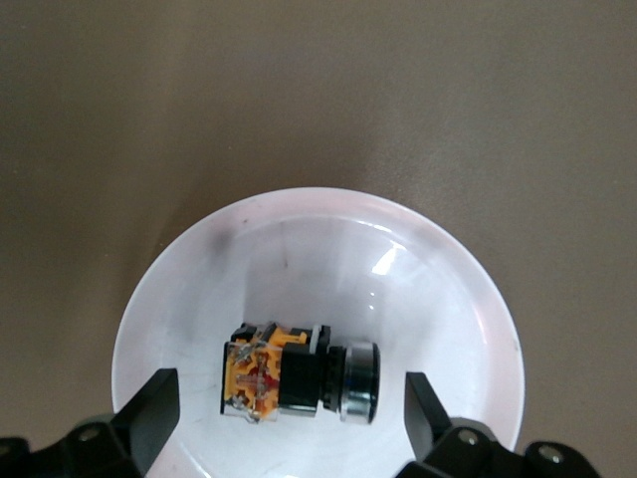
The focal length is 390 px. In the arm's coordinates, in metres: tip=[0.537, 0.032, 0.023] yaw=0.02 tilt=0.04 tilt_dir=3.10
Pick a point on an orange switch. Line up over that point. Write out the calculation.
Orange switch: pixel (299, 383)
Where the gripper would land: (295, 380)
Error right in the picture ≈ 0.002 m
Error up in the picture ≈ -0.002 m
Picture right, in the arm's axes = (cos(yaw), sin(yaw)) = (cos(0.02), sin(0.02)) = (1.000, 0.020)
Picture up, in the arm's axes = (-sin(yaw), cos(yaw)) = (-0.020, 1.000)
Move = error right * picture right + error up * picture up = 0.002 * (1.000, 0.020) + (-0.002) * (-0.020, 1.000) = (0.002, -0.002) m
Target = tip + move = (0.537, 0.032) + (0.002, -0.002) = (0.539, 0.030) m
Distance to move = sqrt(0.002^2 + (-0.002)^2) = 0.003 m
Lined up before the move (within 0.02 m)? 0.003 < 0.02, so yes
